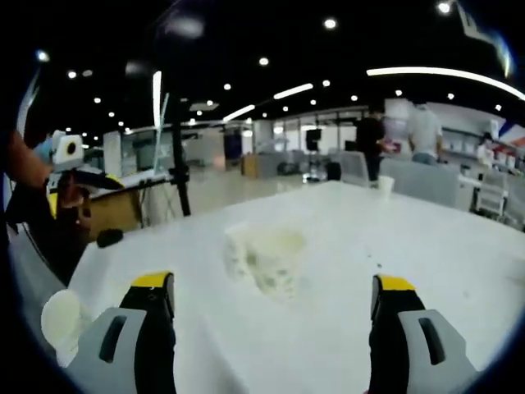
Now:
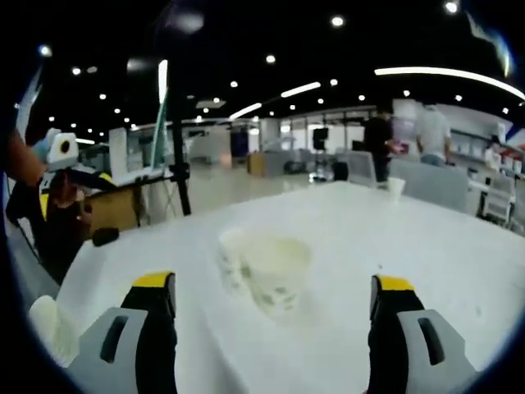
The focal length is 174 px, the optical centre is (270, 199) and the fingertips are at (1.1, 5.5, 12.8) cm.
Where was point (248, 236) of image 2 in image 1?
[252, 230]
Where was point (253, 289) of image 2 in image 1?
[257, 275]
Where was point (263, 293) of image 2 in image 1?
[267, 277]
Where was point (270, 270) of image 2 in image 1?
[273, 255]
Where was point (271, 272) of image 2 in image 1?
[274, 256]
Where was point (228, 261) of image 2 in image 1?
[234, 251]
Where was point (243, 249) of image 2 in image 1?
[248, 239]
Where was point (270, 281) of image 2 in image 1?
[273, 265]
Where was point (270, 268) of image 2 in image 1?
[272, 253]
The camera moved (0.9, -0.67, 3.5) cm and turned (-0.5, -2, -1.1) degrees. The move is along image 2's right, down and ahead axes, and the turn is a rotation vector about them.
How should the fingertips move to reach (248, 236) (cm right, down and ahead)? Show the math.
In image 1: (252, 230)
Lens distortion: too large to triangulate
Estimated depth ≈ 22.0 cm
Right of the camera = (x - centre x) * depth / focal length = (248 - 270) * 22.0 / 174 = -2.8 cm
Down from the camera = (y - centre y) * depth / focal length = (236 - 199) * 22.0 / 174 = 4.7 cm
From the fingertips = (right, down, depth) - fingertips = (-2.8, 4.7, 22.0) - (1.1, 5.5, 12.8) = (-3.9, -0.8, 9.2) cm
Between the fingers? no
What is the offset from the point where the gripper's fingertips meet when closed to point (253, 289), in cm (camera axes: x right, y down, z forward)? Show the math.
In image 1: (257, 275)
Lens distortion: too large to triangulate
Estimated depth ≈ 19.9 cm
Right of the camera ≈ -2.3 cm
Down from the camera ≈ 11.4 cm
From the fingertips = (right, down, depth) - fingertips = (-2.3, 11.4, 19.9) - (1.1, 5.5, 12.8) = (-3.4, 5.9, 7.1) cm
Between the fingers? no
